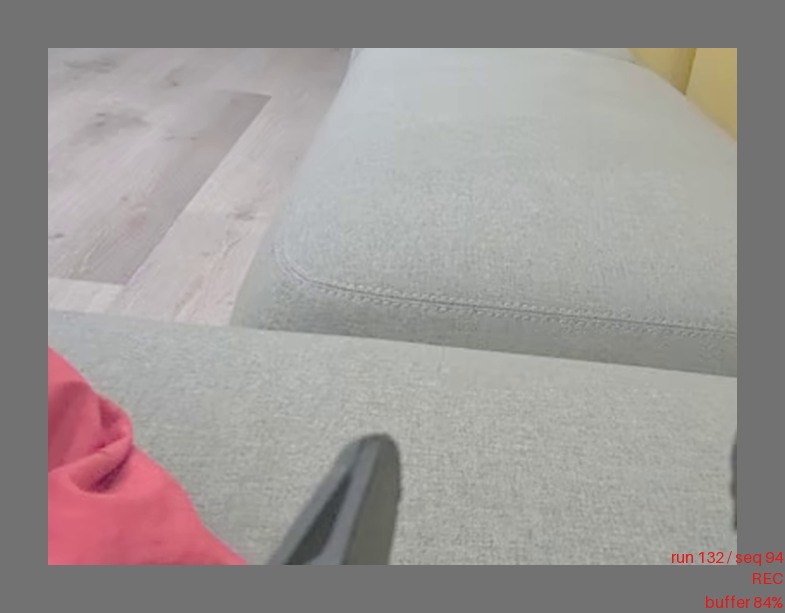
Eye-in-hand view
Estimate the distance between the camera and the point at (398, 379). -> roughly 16.0 inches
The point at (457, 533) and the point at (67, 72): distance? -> roughly 90.6 inches
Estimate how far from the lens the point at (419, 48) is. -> roughly 50.3 inches
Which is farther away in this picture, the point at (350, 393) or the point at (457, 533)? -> the point at (350, 393)
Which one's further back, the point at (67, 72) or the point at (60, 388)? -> the point at (67, 72)
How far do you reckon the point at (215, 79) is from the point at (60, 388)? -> roughly 92.3 inches
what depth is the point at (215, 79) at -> roughly 98.4 inches
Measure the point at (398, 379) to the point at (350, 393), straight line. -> roughly 1.1 inches
